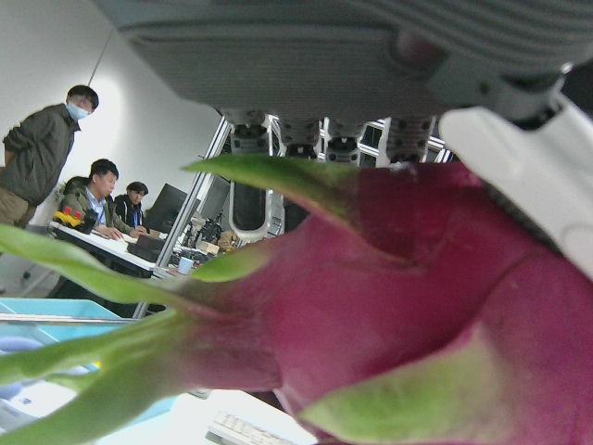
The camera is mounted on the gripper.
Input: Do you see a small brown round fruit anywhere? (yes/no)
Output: no
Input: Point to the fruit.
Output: (417, 315)
